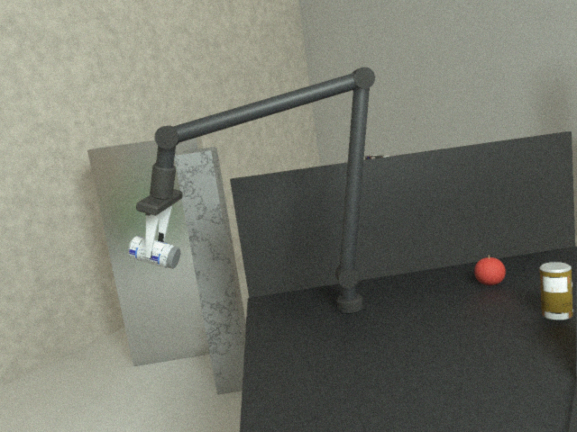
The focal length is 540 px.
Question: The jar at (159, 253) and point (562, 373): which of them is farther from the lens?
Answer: jar at (159, 253)

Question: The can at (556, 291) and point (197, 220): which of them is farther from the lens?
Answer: point (197, 220)

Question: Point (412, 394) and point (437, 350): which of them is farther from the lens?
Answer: point (437, 350)

